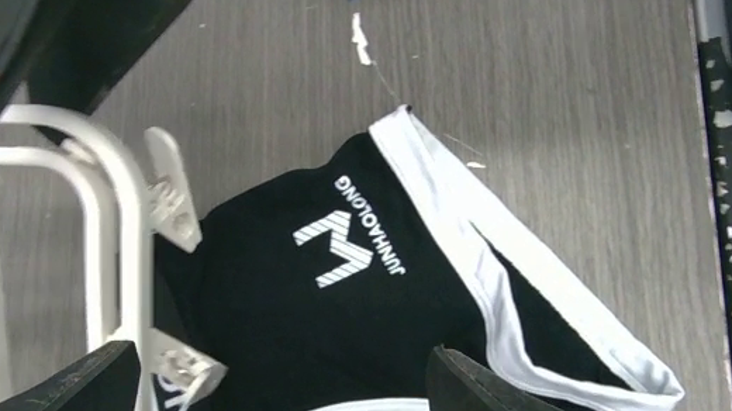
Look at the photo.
Given the gripper's current pointing direction, how far ahead of the fingertips is the underwear (m)? Leave out the unit.
0.111
Sideways move to line up with the underwear, please. (Unit: m) Leave out the unit. Positive means right.
0.039
